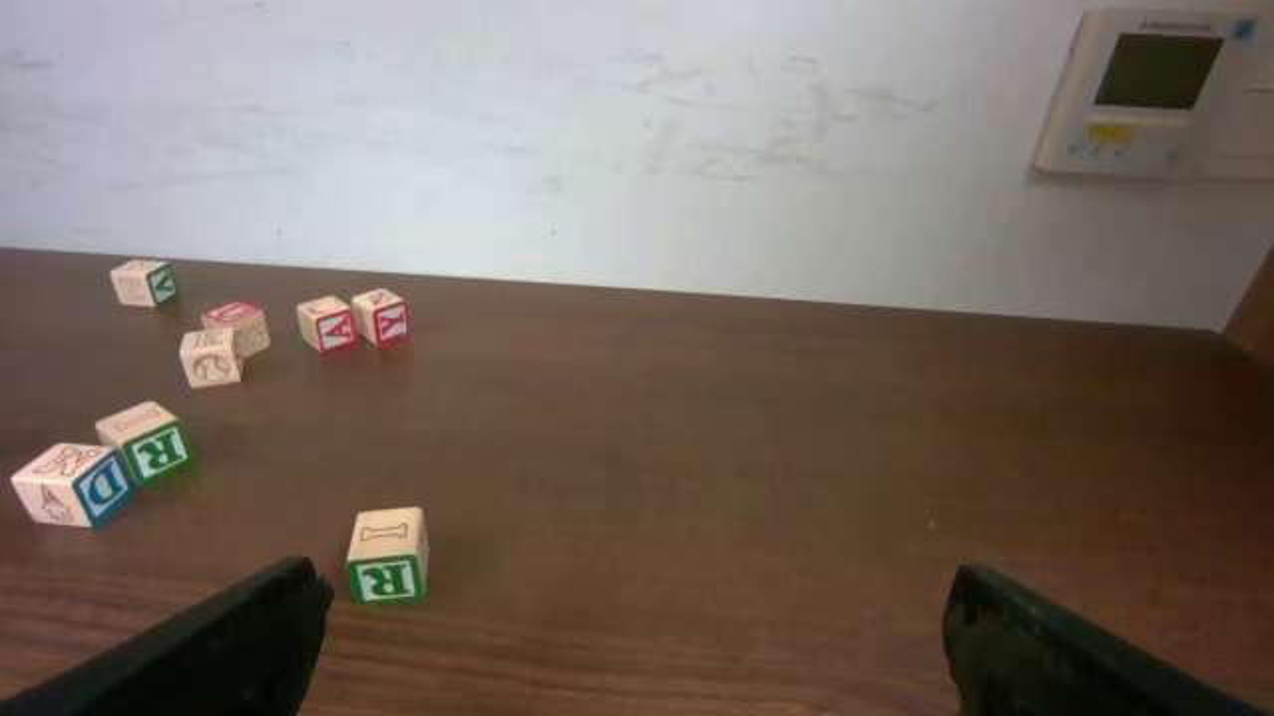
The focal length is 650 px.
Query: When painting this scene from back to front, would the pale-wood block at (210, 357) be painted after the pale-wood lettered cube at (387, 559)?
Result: no
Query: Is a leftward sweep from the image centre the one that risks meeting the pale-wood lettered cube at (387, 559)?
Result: yes
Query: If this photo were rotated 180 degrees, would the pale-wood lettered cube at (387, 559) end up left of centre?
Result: no
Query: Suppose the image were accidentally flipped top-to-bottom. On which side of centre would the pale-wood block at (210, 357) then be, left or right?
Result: left
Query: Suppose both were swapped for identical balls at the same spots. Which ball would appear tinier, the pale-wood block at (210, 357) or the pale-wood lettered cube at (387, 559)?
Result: the pale-wood block
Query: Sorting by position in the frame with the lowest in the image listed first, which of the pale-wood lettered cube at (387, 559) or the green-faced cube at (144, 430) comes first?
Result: the pale-wood lettered cube
